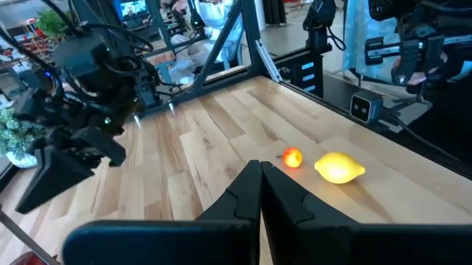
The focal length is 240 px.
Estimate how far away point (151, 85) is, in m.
0.723
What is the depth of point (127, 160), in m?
0.533
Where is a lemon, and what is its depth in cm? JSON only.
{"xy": [336, 165], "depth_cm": 32.1}
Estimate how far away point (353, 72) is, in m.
2.678
